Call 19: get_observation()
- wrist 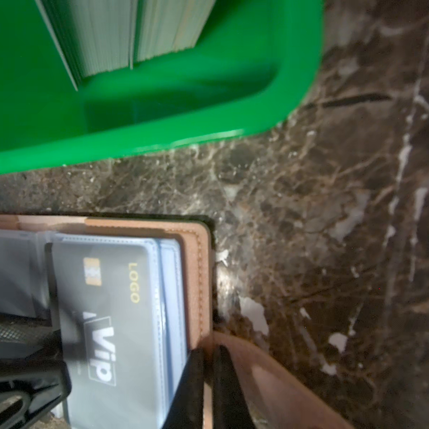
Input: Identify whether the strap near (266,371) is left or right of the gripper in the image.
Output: right
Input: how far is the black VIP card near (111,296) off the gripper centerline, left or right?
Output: 3.8 cm left
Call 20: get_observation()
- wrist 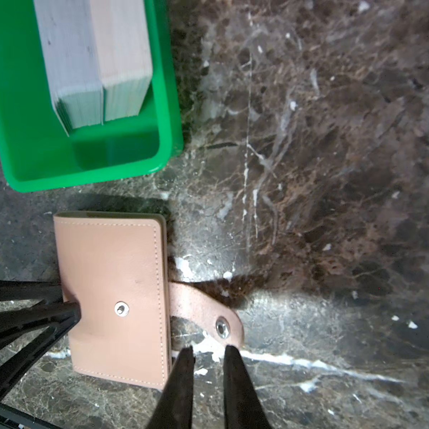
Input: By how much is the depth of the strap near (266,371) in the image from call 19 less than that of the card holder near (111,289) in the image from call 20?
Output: 6.1 cm
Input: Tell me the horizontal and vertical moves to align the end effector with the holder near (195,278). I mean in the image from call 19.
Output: 0.3 cm left, then 3.0 cm up
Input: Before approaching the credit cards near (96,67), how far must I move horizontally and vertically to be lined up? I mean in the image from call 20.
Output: 4.3 cm left, then 9.6 cm up
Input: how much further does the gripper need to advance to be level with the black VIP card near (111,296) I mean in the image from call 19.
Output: 1.4 cm
